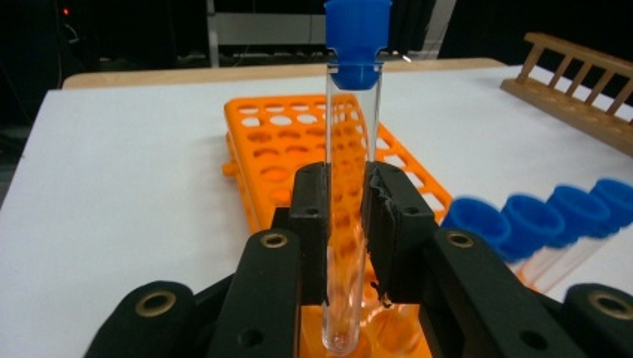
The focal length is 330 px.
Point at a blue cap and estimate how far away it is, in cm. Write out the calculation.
Position in the image: (357, 18)
Opposite edges: (326, 45), (385, 45)
Span in pixels = 385 − 326 = 59 px
Actual span ≈ 1.3 cm
Distance = focal length × actual span / span in pixels = 330 × 1.3 / 59 = 7.3 cm
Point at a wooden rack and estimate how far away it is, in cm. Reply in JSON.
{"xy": [609, 129], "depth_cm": 41.5}
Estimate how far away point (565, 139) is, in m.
0.404
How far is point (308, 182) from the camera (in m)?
0.094
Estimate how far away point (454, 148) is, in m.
0.354
